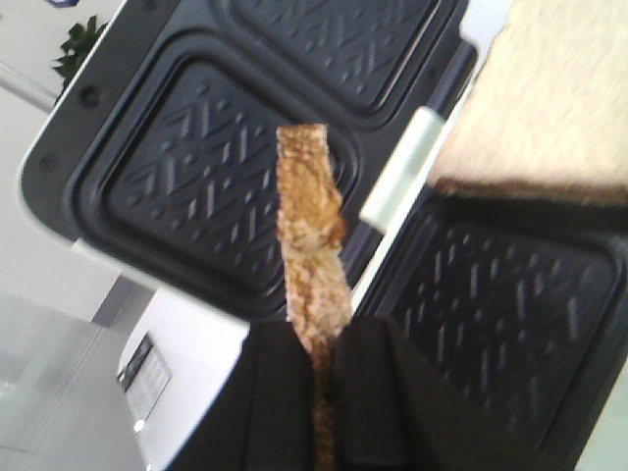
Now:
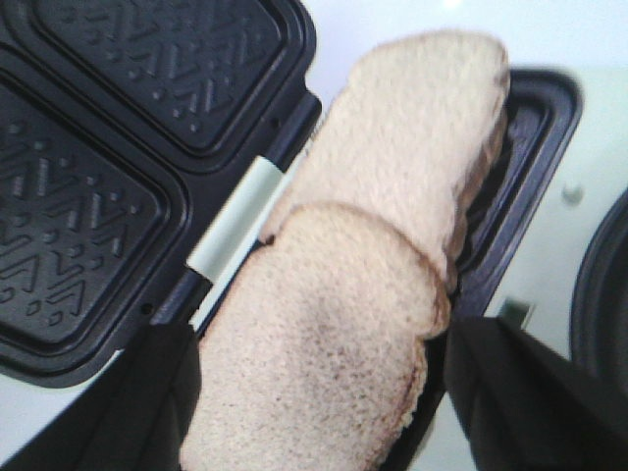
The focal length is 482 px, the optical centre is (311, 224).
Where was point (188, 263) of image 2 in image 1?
[361, 214]
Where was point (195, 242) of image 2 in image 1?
[366, 194]
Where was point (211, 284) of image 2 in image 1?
[382, 234]
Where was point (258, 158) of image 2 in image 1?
[419, 109]
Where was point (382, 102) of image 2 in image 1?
[549, 30]
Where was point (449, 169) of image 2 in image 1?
out of view
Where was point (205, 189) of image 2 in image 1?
[373, 144]
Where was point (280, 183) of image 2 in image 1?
[443, 130]
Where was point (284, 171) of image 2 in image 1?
[446, 117]
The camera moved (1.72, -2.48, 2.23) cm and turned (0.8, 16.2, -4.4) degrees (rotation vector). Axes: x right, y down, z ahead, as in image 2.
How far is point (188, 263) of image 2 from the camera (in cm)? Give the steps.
In image 1: (361, 214)
Lens distortion: small
With the camera's turn undone = (361, 214) rotated by (-0.8, -16.2, 4.4) degrees = (224, 219)
Parallax in y = 219 - 263 = -44 px
Pixels from centre = 219 - 224 = -5 px
Depth = (focal length * move down - pixels from centre * move ahead) / parallax = (482 * (-2.48) - (-5) * 2.23) / (-44) = (-1195.36 - (-11.15)) / (-44) = -1184.21 / (-44) = 26.9 cm
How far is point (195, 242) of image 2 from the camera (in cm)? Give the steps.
In image 1: (366, 194)
Lens distortion: small
With the camera's turn undone = (366, 194) rotated by (-0.8, -16.2, 4.4) degrees = (231, 200)
Parallax in y = 200 - 242 = -42 px
Pixels from centre = 200 - 224 = -24 px
Depth = (focal length * move down - pixels from centre * move ahead) / parallax = (482 * (-2.48) - (-24) * 2.23) / (-42) = (-1195.36 - (-53.52)) / (-42) = -1141.84 / (-42) = 27.2 cm
